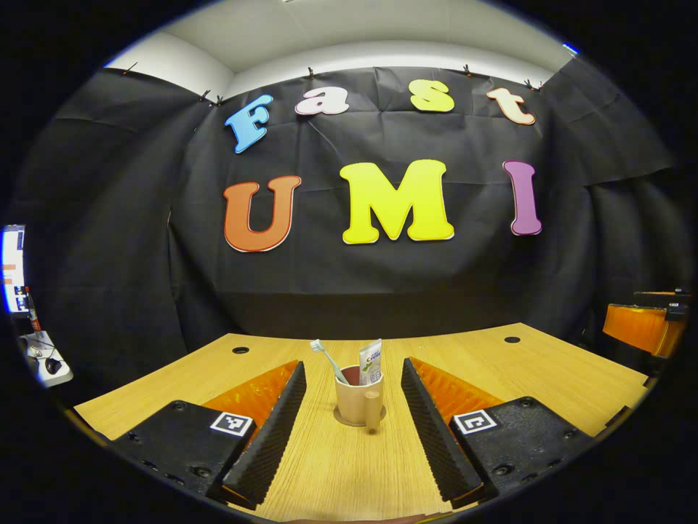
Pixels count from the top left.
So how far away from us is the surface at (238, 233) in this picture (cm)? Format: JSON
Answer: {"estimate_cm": 72.4}
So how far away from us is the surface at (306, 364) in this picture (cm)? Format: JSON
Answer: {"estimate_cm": 53.3}
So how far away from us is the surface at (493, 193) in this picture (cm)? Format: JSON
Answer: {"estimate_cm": 65.3}
